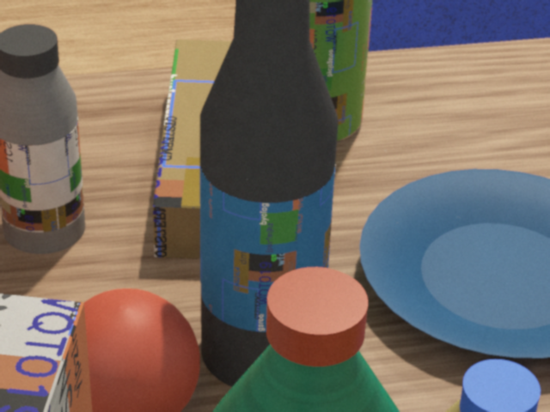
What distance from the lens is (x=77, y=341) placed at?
465 millimetres

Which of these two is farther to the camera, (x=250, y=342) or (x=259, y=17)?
(x=250, y=342)

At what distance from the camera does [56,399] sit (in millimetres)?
441

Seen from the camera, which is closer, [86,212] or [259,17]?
[259,17]

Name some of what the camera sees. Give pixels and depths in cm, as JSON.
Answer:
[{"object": "bottle", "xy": [38, 144], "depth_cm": 69.7}]

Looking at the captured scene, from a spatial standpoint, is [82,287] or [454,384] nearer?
[454,384]

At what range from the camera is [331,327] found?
40.6 cm

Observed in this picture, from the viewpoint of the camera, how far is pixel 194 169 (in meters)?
0.74

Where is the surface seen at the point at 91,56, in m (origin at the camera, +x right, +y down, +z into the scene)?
(-0.315, -0.257, 2.392)

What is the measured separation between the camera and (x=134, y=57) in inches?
94.24

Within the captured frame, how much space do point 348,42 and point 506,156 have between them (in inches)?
4.77

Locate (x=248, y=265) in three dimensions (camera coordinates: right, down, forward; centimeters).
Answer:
(-1.2, 2.6, 61.6)

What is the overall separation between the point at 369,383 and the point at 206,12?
213.3 cm

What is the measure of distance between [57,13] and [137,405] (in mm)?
1976

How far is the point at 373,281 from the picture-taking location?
706 mm

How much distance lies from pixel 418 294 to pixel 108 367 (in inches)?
7.24

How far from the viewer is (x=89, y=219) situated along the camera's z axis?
765 mm

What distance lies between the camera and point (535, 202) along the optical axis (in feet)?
2.52
